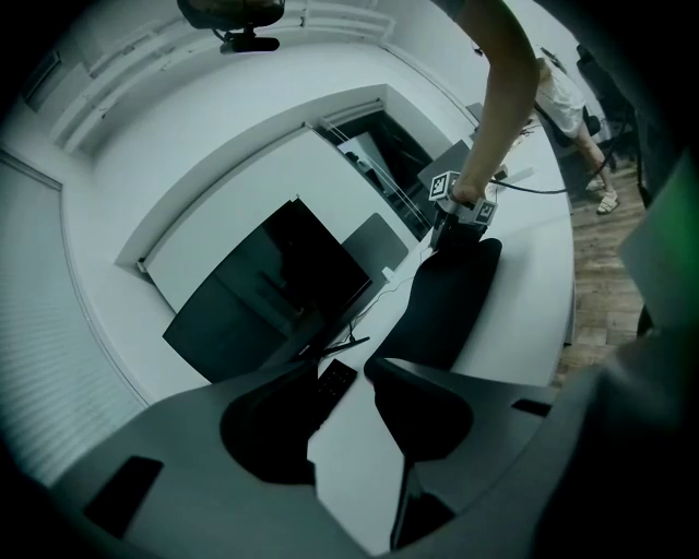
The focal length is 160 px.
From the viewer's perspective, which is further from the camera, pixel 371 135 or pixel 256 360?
pixel 371 135

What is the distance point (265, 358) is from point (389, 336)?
0.38 m

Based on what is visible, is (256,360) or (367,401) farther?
(256,360)

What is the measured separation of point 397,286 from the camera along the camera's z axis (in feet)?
2.01

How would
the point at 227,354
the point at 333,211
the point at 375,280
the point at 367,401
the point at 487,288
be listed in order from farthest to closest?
the point at 333,211 → the point at 375,280 → the point at 227,354 → the point at 367,401 → the point at 487,288

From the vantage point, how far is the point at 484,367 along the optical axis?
182mm

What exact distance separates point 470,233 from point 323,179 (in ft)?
2.63

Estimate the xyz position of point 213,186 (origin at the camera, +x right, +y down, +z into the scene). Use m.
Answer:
(-0.716, -0.503, 0.667)

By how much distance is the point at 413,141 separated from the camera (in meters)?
1.18

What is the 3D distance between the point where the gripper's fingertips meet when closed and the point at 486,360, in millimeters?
224

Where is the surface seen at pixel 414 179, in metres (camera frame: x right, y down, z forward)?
(0.666, -0.994, 1.419)

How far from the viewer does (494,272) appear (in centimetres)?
28.1

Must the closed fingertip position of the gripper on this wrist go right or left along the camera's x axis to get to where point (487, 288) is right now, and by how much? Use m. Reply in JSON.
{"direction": "right", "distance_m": 0.269}

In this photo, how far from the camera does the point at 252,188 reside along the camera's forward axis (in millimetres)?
728

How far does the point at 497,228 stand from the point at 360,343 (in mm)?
543

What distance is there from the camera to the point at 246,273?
42.5 centimetres

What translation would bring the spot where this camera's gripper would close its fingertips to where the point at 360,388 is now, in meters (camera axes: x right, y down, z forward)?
(0.024, 0.201, 0.234)

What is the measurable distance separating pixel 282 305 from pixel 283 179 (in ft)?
2.32

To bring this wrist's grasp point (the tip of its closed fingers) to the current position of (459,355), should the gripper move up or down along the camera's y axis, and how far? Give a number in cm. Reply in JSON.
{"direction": "down", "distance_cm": 7.4}

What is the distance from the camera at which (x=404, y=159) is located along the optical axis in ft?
4.40

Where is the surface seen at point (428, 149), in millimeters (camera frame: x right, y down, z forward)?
(727, -1170, 1153)

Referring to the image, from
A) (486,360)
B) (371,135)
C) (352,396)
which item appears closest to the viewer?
(486,360)

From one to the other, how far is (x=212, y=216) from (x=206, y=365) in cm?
69.6

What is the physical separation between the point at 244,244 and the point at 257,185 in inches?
21.31

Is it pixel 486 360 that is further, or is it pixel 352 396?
pixel 352 396

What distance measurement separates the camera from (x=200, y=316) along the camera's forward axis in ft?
1.25

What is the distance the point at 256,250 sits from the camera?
1.410ft
